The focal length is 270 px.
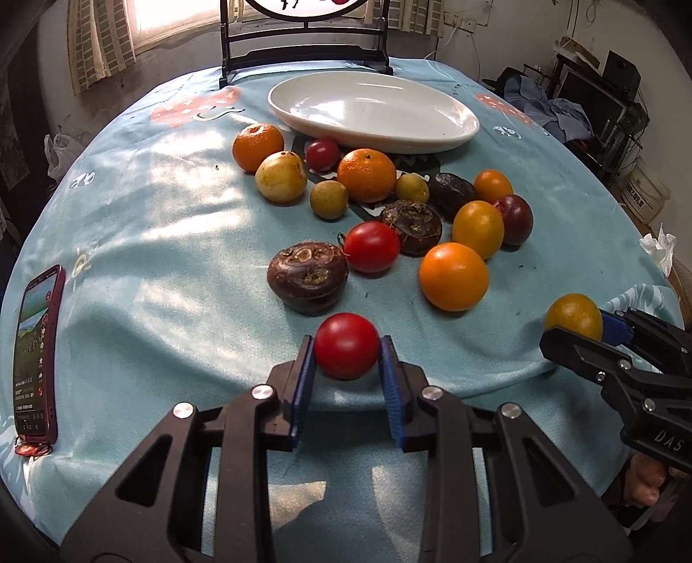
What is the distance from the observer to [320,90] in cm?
31.7

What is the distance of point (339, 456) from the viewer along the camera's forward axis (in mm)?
99

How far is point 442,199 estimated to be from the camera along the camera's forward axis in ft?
0.59

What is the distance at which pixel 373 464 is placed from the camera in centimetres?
9.7

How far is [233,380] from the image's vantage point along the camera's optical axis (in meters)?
0.11

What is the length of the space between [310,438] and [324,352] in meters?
0.04

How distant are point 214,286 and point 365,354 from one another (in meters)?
0.10

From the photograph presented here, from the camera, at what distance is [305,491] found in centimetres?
8.6

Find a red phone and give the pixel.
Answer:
(36, 359)

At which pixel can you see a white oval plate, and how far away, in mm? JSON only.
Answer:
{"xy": [458, 126], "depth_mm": 280}

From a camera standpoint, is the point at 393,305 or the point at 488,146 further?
the point at 488,146

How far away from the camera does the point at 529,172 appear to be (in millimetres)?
258

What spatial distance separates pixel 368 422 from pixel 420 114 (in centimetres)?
36.0

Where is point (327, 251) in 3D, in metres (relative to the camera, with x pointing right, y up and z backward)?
(-0.010, 0.012, -0.142)

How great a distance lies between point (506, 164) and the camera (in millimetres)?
260

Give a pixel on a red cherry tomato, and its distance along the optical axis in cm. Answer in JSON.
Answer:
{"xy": [346, 345], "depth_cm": 10.7}

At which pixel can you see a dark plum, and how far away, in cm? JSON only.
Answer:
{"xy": [515, 218], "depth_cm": 16.0}

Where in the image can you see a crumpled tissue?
[659,247]

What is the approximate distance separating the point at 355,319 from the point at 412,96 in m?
0.38

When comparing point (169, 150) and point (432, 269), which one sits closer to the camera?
point (432, 269)

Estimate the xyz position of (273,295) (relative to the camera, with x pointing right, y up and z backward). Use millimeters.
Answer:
(-41, -12, -147)

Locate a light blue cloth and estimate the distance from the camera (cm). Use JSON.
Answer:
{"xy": [151, 242], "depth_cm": 16.1}

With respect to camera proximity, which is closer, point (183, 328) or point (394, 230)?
point (183, 328)
